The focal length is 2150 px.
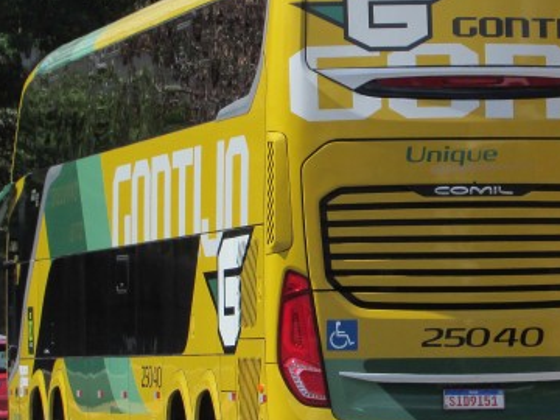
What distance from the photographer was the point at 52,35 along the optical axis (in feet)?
168

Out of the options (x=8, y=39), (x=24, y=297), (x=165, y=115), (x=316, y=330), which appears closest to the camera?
(x=316, y=330)

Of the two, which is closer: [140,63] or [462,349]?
[462,349]

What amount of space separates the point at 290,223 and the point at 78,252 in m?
5.90

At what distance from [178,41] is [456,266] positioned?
12.3 feet

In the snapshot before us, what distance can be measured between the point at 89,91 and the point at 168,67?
2.68 metres

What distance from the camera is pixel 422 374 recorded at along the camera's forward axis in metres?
13.4

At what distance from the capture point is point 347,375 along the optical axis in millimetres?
13320

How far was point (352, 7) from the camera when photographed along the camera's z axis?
44.6 feet

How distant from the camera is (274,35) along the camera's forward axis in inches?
538

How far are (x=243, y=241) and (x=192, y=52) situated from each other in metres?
2.23

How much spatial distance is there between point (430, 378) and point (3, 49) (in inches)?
1517

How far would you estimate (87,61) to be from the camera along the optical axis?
19.3 meters

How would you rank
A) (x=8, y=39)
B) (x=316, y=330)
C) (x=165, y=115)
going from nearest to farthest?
(x=316, y=330)
(x=165, y=115)
(x=8, y=39)

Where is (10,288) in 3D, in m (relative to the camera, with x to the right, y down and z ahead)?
(-2.79, 0.81, 22.32)

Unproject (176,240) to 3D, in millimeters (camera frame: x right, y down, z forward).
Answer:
(-770, 226, 16020)

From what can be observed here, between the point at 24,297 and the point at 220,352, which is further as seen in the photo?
the point at 24,297

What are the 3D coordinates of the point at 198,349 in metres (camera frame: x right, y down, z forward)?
(-0.58, 0.99, 15.34)

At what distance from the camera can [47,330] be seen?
20.4m

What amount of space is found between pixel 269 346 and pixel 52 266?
6.96 meters

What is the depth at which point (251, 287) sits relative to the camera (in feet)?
46.0

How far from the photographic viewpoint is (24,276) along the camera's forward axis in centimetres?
2147

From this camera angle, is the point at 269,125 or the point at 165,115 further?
the point at 165,115
